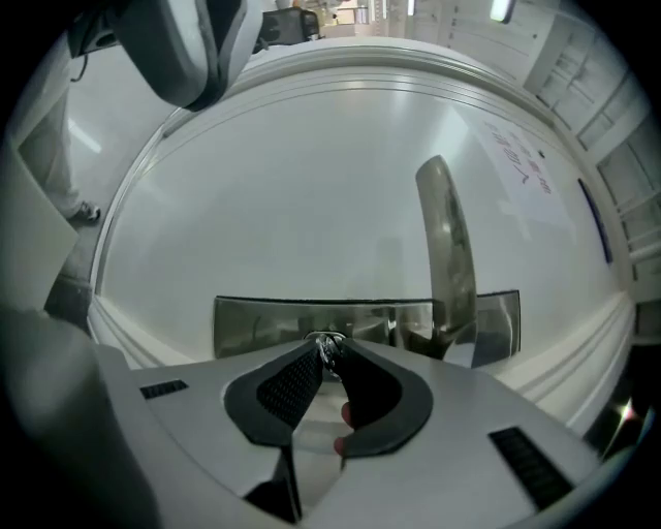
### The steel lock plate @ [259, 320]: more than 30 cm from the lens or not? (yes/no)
No.

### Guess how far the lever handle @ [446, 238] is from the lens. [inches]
Around 2.8 in.

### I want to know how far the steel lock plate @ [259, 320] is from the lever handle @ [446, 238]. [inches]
Around 6.1 in.

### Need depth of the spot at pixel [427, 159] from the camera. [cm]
Around 15.9 cm.

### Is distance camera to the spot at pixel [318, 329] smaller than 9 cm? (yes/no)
No.

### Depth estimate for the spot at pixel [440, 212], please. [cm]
Around 7.4 cm.

